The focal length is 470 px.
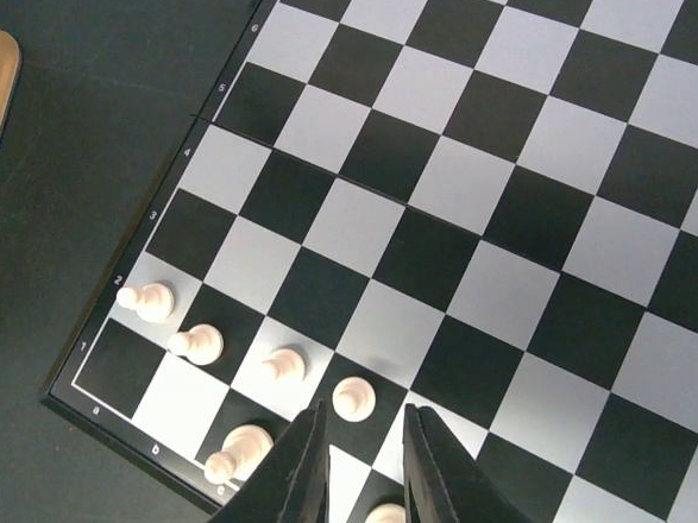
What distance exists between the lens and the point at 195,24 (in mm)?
237

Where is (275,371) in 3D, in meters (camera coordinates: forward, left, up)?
(0.159, 0.025, -0.038)

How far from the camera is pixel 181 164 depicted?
0.21 meters

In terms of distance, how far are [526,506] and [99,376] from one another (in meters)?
0.17

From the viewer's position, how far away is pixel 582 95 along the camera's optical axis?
7.15 inches

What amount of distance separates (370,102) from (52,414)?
19.9 cm

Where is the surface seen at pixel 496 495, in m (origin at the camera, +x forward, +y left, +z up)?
(0.058, -0.019, -0.030)

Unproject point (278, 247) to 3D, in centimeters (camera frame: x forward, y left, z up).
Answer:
(19.0, 2.9, 0.6)

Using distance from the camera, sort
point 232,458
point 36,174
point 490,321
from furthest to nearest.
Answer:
point 36,174 → point 490,321 → point 232,458

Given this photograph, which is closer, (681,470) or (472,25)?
(681,470)

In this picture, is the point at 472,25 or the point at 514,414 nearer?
the point at 514,414

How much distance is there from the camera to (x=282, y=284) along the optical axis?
18.7 centimetres

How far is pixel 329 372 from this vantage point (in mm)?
177

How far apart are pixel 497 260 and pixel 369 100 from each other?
85mm

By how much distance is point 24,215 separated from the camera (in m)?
0.23

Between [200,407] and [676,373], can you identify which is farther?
[200,407]

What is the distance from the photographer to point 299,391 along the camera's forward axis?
178 millimetres

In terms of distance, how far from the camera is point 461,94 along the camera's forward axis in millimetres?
190

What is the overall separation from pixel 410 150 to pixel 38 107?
7.84 inches

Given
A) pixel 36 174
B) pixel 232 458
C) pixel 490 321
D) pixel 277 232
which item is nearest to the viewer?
pixel 232 458

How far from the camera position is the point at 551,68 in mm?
186

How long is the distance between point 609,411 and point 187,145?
0.652 feet

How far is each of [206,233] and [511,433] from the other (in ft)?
0.47
